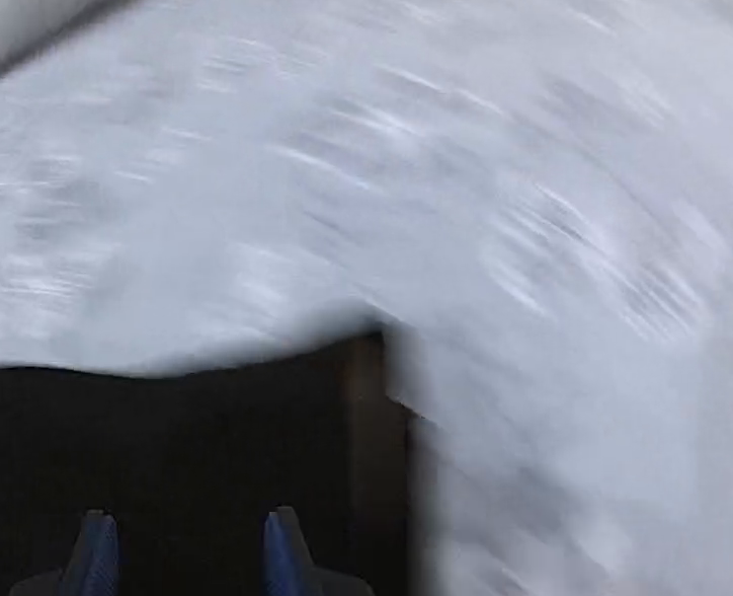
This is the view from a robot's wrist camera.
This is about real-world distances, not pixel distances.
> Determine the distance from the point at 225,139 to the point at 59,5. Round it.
The distance is about 25 in.
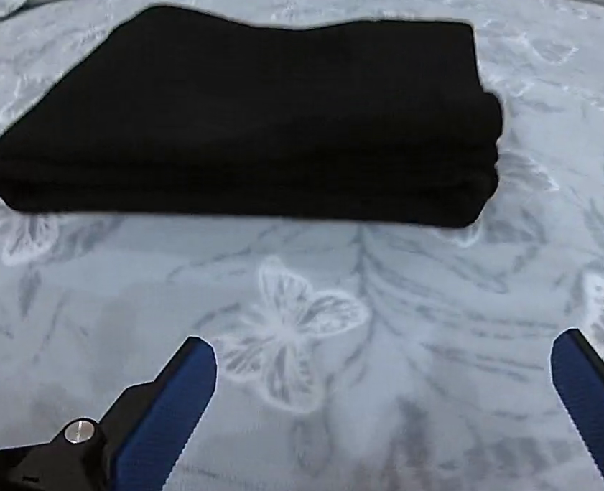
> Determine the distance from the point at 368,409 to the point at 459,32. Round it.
The distance is about 10 in.
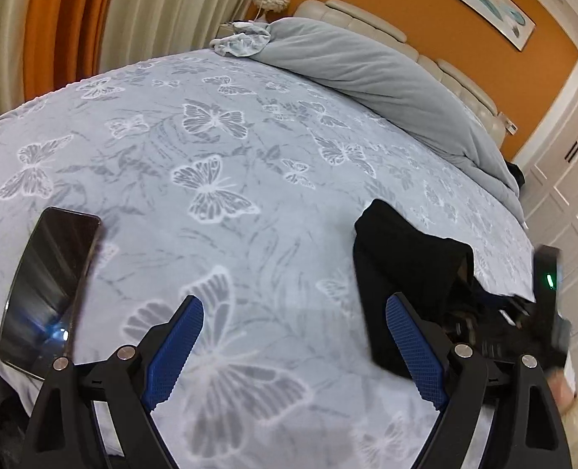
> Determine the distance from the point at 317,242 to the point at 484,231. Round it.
The distance is about 24 in.
